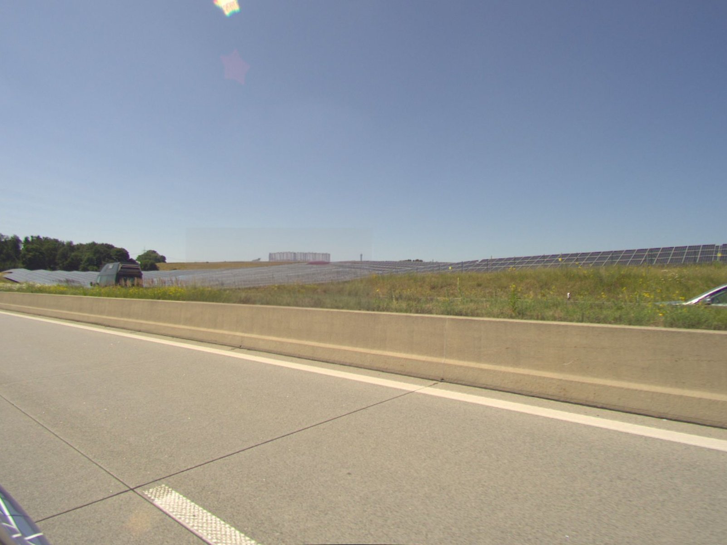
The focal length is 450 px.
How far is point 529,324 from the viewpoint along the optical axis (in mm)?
5786

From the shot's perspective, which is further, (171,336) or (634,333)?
(171,336)

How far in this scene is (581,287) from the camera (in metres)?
28.3

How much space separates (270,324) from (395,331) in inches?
122

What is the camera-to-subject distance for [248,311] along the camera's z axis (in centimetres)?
966

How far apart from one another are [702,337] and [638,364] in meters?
0.65

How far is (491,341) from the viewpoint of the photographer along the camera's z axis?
20.0 feet

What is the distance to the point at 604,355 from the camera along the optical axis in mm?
5175

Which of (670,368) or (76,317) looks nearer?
(670,368)

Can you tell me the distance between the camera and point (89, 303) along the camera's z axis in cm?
1578

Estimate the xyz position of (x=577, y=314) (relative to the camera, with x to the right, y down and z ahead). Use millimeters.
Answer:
(3394, 641, 7239)

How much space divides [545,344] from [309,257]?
23274mm

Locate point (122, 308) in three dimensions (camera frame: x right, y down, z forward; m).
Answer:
(-7.46, 1.08, 13.93)

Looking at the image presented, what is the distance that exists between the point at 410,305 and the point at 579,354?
431 centimetres

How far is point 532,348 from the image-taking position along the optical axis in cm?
569

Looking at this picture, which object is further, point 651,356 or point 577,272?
point 577,272

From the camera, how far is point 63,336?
12152 millimetres

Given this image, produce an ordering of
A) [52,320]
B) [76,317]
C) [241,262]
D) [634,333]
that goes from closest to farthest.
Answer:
[634,333]
[76,317]
[52,320]
[241,262]

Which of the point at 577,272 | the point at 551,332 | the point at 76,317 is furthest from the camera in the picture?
the point at 577,272

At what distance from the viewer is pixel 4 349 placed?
989 centimetres

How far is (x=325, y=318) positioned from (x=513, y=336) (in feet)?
11.5

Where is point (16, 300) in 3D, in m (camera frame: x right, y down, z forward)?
(-17.36, 1.35, 22.41)

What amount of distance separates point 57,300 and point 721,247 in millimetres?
50412
